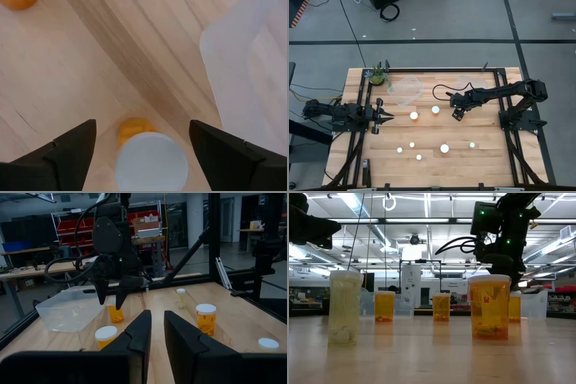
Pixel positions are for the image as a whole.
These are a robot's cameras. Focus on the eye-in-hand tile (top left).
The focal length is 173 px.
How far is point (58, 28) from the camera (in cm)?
15.3
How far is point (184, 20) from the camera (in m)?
0.163
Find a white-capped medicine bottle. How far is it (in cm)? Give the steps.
Pixel: (151, 158)
Opposite edges: (118, 154), (185, 154)
Span in pixels = 185 - 118 = 67 px
Real span ~ 4.0 cm
Depth = focal length * real span / span in pixels = 173 * 4.0 / 67 = 10.3 cm
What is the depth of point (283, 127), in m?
0.181
